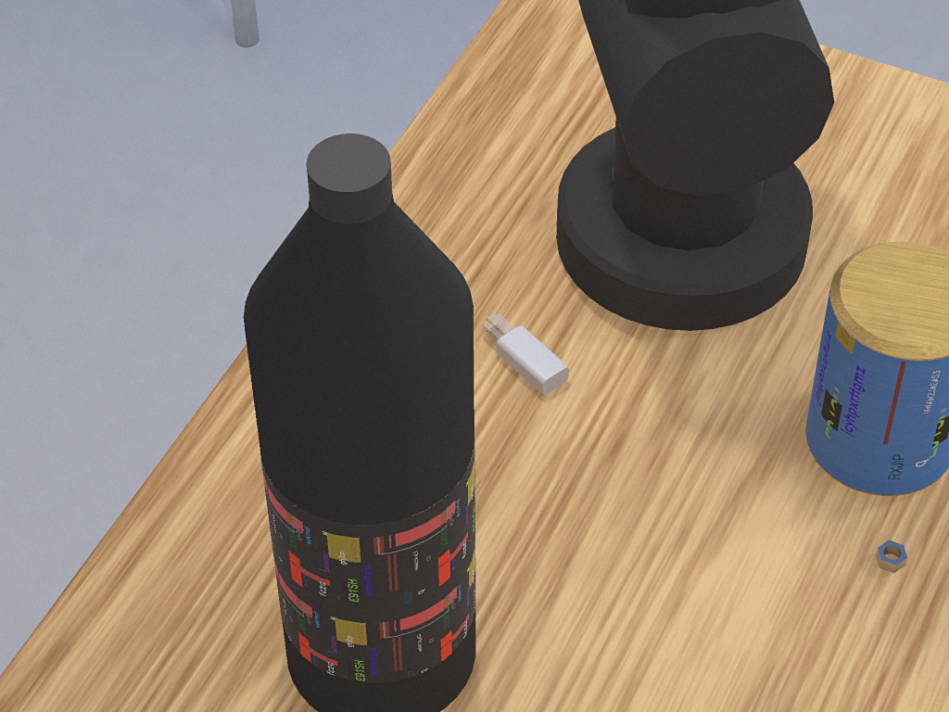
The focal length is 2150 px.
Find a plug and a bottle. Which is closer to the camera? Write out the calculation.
Plug: pixel (525, 354), depth: about 110.1 cm
Bottle: pixel (367, 443), depth: about 81.4 cm
Depths: 81.4 < 110.1
Closer to the camera: bottle
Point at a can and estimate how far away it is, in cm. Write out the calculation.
Position in the image: (884, 372)
Endpoints: (877, 244), (877, 494)
Size in pixels = 494 - 244 = 250 px
Actual size: about 12.5 cm
Depth = focal length * actual size / size in pixels = 2150 * 12.5 / 250 = 107.5 cm
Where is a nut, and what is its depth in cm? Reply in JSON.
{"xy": [892, 550], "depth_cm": 103.0}
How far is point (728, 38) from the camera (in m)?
0.99
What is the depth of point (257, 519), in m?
1.05
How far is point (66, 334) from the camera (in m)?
2.23
